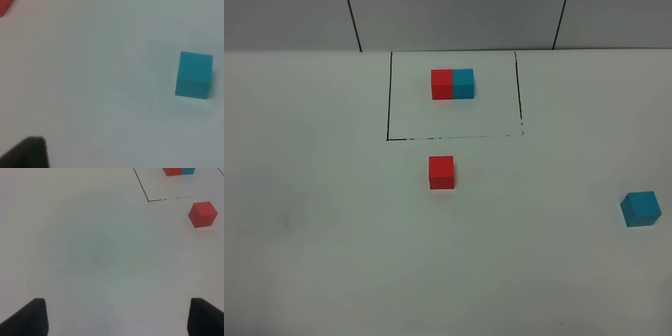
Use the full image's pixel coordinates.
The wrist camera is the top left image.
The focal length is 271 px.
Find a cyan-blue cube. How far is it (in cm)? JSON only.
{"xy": [194, 74], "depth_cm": 38.0}
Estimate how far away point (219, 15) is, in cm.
51.5
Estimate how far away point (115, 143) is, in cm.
35.3
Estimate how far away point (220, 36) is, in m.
0.480
